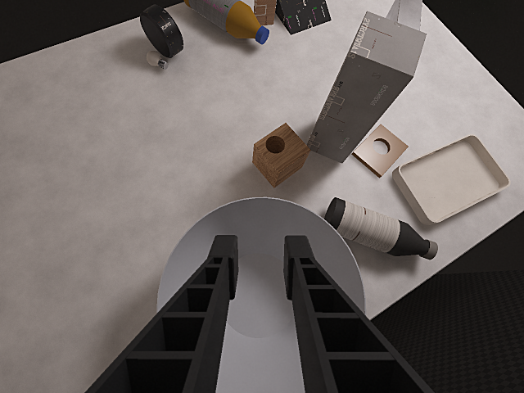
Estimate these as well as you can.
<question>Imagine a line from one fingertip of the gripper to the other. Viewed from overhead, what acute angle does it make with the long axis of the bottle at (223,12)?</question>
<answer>37 degrees</answer>
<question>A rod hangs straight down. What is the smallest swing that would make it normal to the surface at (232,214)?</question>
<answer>68 degrees</answer>
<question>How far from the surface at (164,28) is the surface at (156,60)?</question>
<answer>0.06 m</answer>
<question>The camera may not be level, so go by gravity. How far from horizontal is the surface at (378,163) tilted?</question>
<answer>0 degrees</answer>
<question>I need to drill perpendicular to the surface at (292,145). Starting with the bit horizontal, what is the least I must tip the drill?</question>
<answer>90 degrees</answer>
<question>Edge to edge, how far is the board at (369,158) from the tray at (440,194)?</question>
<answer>0.01 m</answer>
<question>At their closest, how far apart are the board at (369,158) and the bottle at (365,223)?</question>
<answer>0.08 m</answer>
